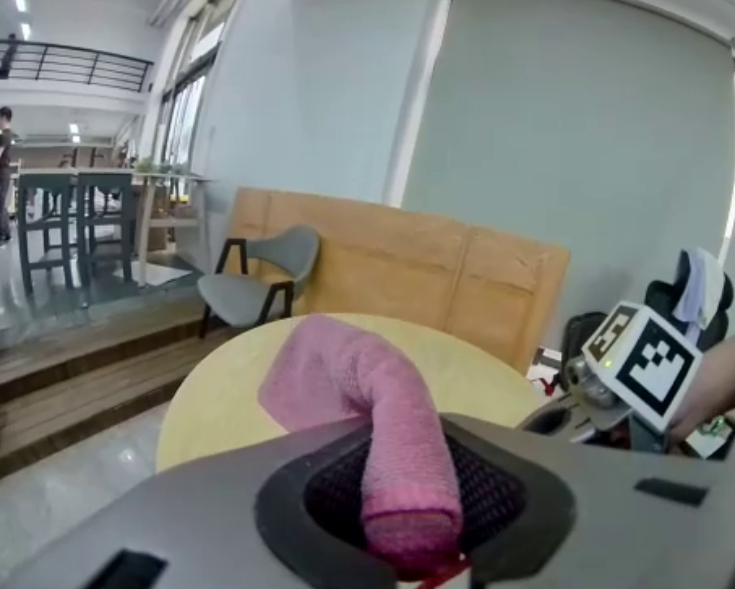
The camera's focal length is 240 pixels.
The nearer to the camera, of point (309, 114) and point (198, 448), is point (198, 448).
Point (388, 128) sits 1055mm from the camera.
Relative to the camera, point (518, 137) sits at a depth of 883mm.
Measured from the camera, point (231, 299) is 1101mm away.
The depth of point (305, 224) is 1339mm.
